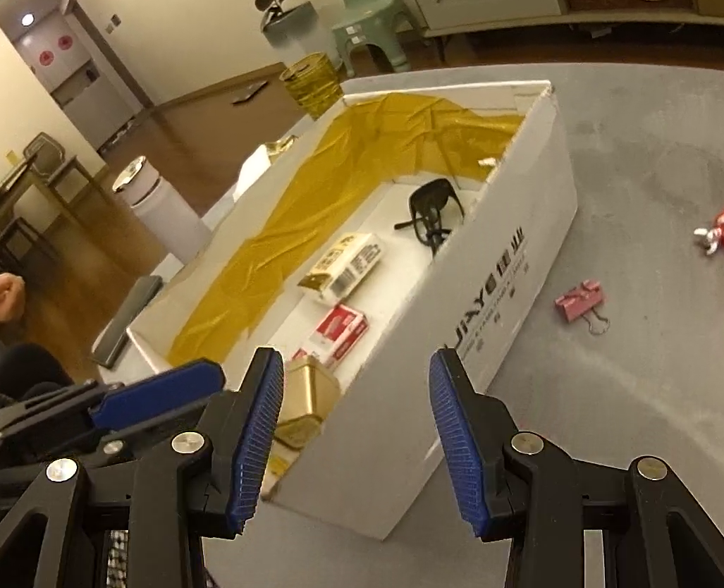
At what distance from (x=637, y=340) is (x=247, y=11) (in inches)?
125.77

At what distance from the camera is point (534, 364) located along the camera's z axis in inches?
11.01

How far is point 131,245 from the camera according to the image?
2.231m

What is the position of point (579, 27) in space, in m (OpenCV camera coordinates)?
(0.876, -1.020, 1.315)

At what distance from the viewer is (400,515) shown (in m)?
0.246

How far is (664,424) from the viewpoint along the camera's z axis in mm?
207

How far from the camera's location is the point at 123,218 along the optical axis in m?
2.650

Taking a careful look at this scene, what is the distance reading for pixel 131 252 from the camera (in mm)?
2165

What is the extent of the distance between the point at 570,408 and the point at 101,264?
2730 mm

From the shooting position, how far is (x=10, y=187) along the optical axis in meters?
2.384

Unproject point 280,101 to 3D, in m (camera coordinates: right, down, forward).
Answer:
(-0.502, -1.185, 2.467)

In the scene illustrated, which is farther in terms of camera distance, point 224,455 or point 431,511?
point 431,511

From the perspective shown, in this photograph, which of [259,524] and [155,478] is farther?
[259,524]

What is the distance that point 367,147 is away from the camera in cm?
44.2

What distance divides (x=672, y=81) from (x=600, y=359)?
1.190ft

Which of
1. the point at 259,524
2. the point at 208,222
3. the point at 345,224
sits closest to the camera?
the point at 259,524

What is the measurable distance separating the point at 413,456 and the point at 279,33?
2.431 meters

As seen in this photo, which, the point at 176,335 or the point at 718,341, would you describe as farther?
the point at 176,335

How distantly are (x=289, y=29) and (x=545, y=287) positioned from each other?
2.302 m

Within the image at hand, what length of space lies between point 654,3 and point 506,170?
141.1 centimetres

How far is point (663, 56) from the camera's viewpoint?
1064 millimetres

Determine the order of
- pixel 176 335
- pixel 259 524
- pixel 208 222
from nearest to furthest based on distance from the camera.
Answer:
pixel 259 524 < pixel 176 335 < pixel 208 222

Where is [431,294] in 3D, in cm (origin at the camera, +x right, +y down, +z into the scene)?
(3.2, 0.0, 20.2)
